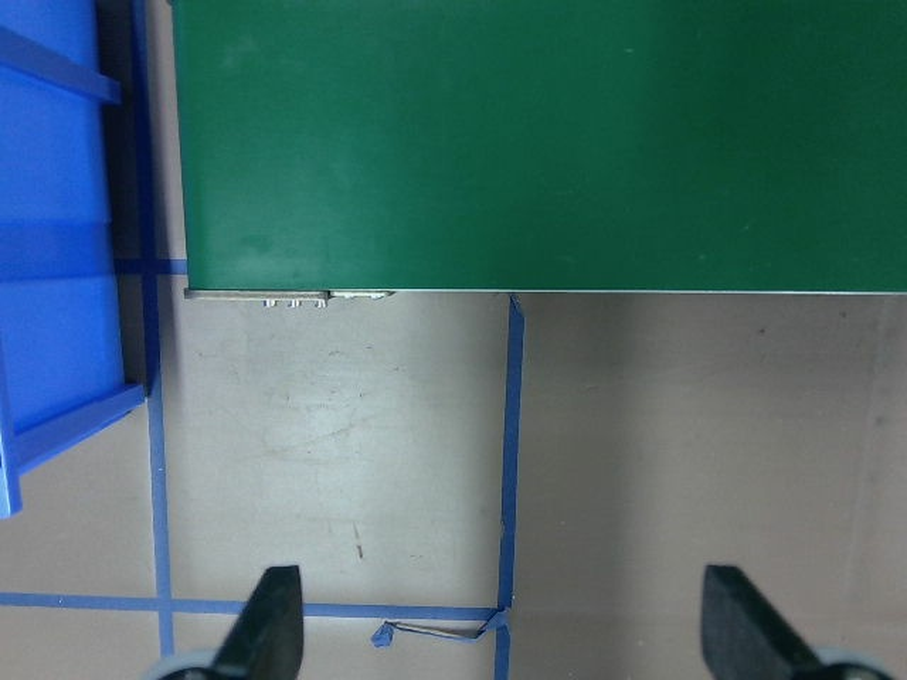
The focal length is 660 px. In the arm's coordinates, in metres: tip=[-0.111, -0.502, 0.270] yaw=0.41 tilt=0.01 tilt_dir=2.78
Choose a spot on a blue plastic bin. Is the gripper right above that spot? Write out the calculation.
Blue plastic bin: at (64, 390)
Spot straight below the gripper: (481, 383)
Error right in the image ≈ -0.234 m
Error up in the image ≈ 0.013 m
Image right, in the arm's axes = (cos(yaw), sin(yaw)) = (cos(0.41), sin(0.41)) = (0.917, 0.399)
Image up, in the arm's axes = (-sin(yaw), cos(yaw)) = (-0.399, 0.917)
Move = error right × image right + error up × image up = -0.234 × (0.917, 0.399) + 0.013 × (-0.399, 0.917) = (-0.220, -0.081) m
Target = tip + move = (-0.111, -0.502) + (-0.220, -0.081) = (-0.331, -0.583) m
Distance to move = √((-0.220)² + (-0.081)²) = 0.234 m
Lined up (within 0.02 m)? 0.234 ≥ 0.02, so no
